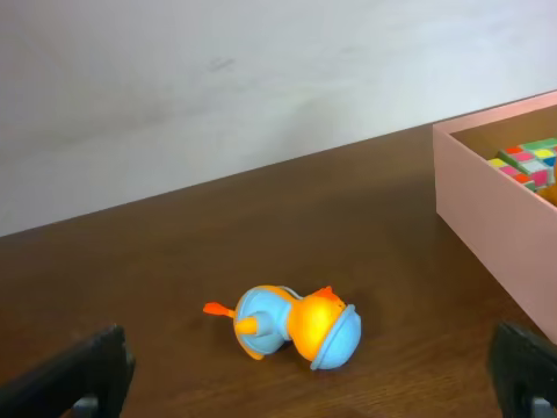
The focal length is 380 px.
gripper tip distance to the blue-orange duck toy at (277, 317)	7.5 inches
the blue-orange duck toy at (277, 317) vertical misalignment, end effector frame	down 4.8 inches
